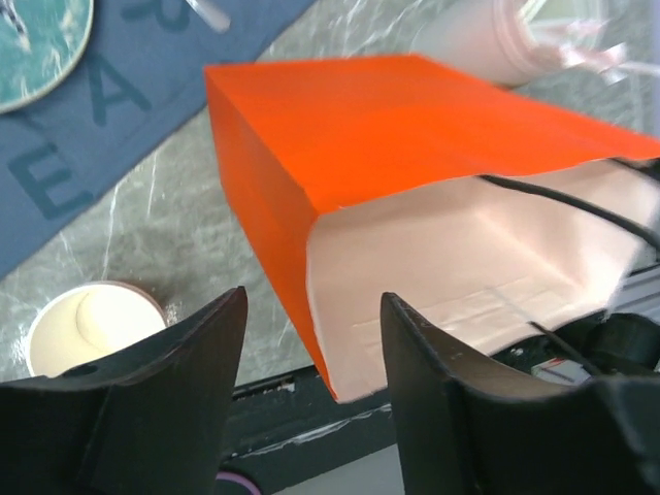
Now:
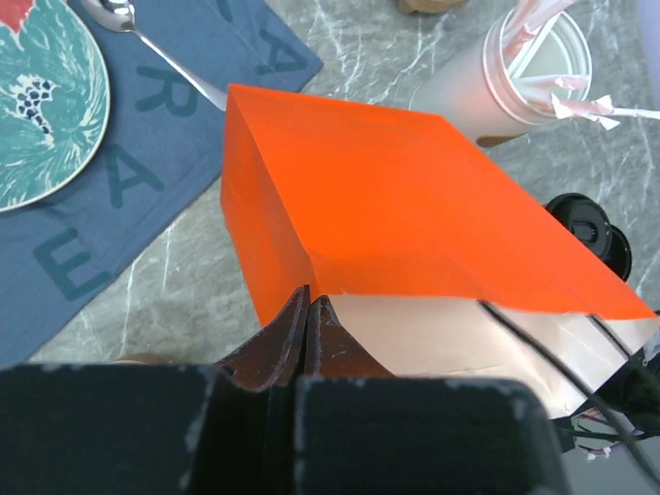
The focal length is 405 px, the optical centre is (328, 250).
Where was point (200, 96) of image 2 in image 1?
[192, 12]
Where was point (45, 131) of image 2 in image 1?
[19, 30]
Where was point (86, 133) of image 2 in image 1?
[66, 38]
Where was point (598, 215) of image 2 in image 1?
hidden
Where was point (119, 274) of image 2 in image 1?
[101, 196]
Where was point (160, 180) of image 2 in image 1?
[147, 100]
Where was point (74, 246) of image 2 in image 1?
[54, 163]
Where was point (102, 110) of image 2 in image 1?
[84, 14]
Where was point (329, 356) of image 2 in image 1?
on the gripper
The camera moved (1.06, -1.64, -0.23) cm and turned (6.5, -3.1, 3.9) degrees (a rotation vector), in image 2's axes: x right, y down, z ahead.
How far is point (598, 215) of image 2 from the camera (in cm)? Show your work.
In image 1: hidden, so can't triangulate
Estimated depth: about 42.9 cm
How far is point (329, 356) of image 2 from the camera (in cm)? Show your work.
In image 1: it moves with the camera, so can't triangulate
Estimated depth: about 8.5 cm
